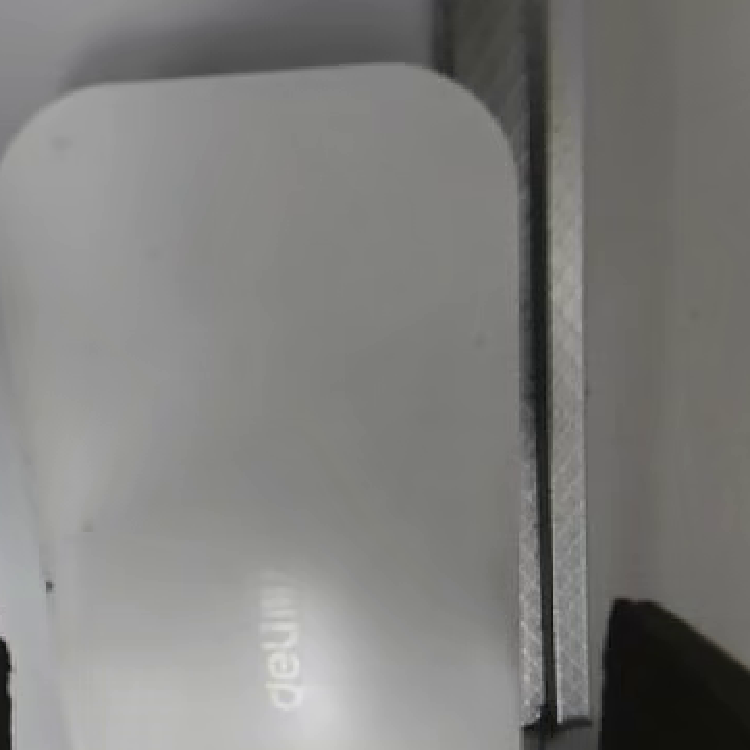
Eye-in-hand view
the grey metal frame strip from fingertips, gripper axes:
1.5 inches to the right / 0.5 inches up / 1.9 inches forward
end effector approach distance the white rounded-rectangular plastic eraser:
0.9 inches
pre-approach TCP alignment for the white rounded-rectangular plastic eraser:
0.2 inches to the left / 0.3 inches up
